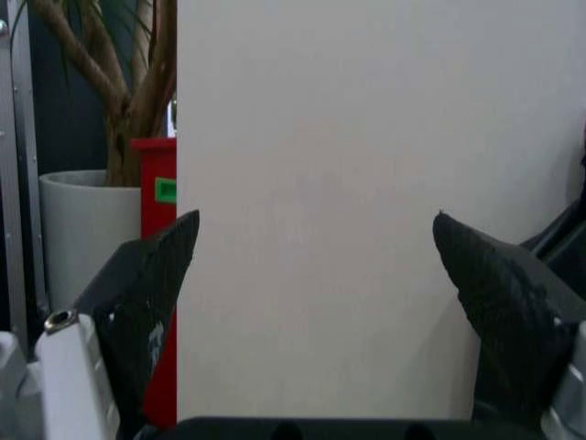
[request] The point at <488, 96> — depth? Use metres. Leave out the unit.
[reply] 0.396
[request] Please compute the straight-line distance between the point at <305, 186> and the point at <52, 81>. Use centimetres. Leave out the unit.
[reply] 93.5
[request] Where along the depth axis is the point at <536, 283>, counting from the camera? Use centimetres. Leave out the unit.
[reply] 7.9
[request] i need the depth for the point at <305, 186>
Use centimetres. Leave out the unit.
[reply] 44.7
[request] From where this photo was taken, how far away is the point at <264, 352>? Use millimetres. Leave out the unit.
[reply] 479
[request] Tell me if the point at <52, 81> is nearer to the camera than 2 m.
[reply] yes
